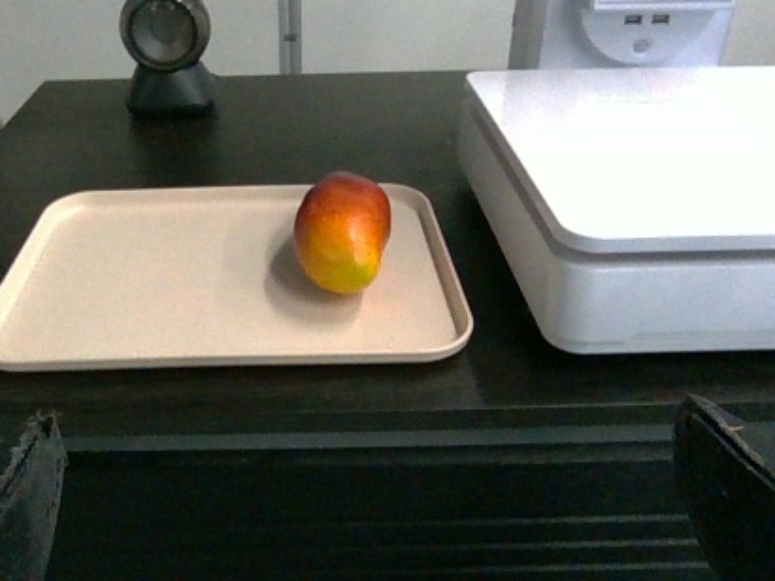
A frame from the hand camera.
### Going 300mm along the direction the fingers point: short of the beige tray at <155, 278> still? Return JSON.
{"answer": true}

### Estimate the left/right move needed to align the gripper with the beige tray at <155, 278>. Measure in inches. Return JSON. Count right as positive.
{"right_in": -4.1}

